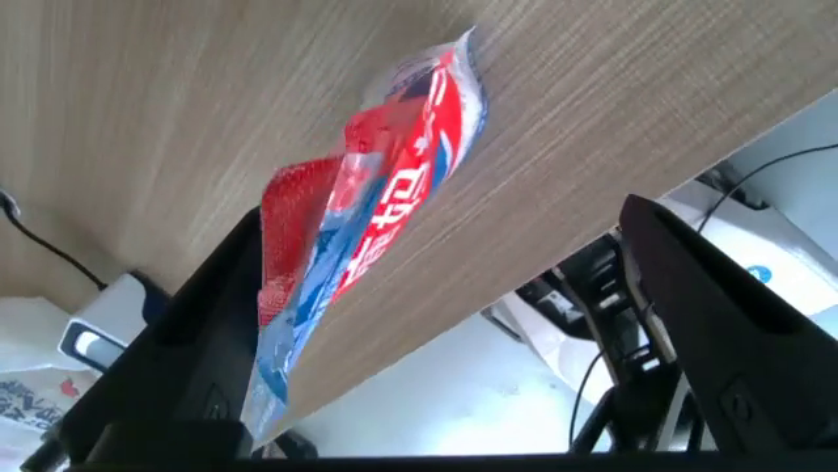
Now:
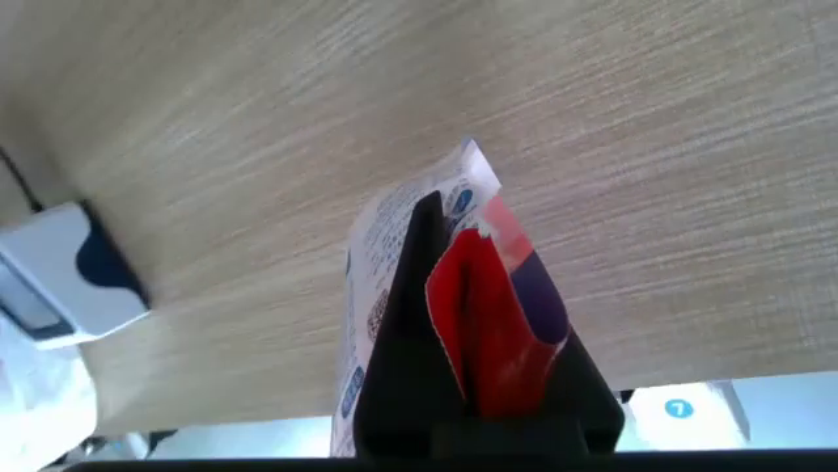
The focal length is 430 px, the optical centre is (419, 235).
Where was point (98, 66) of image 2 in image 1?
[98, 159]
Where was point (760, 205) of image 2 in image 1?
[595, 37]
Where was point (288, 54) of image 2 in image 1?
[211, 86]
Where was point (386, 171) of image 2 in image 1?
[318, 144]
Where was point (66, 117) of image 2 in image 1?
[95, 210]
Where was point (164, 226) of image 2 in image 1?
[193, 264]
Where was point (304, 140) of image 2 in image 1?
[253, 149]
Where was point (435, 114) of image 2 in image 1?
[328, 82]
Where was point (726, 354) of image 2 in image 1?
[642, 177]
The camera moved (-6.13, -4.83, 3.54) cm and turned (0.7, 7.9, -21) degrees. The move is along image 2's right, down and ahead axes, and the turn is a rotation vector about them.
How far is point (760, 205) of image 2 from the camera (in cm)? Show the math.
Same point in image 1: (595, 37)
Lens distortion: small
Corrected for the turn = (595, 37) rotated by (-0.7, -7.9, 21) degrees = (583, 115)
Shift in x = 583 − 760 = -177 px
Pixels from centre = 583 − 419 = 164 px
Depth = (focal length × move right − pixels from centre × move ahead) / shift = (430 × (-6.13) − 164 × 3.54) / (-177) = (-2635.9 − 580.56) / (-177) = -3216.46 / (-177) = 18.2 cm
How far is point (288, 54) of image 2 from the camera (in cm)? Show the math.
Same point in image 1: (211, 86)
Lens distortion: small
Corrected for the turn = (211, 86) rotated by (-0.7, -7.9, 21) degrees = (208, 2)
Shift in x = 208 − 288 = -80 px
Pixels from centre = 208 − 419 = -211 px
Depth = (focal length × move right − pixels from centre × move ahead) / shift = (430 × (-6.13) − (-211) × 3.54) / (-80) = (-2635.9 − (-746.94)) / (-80) = -1888.96 / (-80) = 23.6 cm
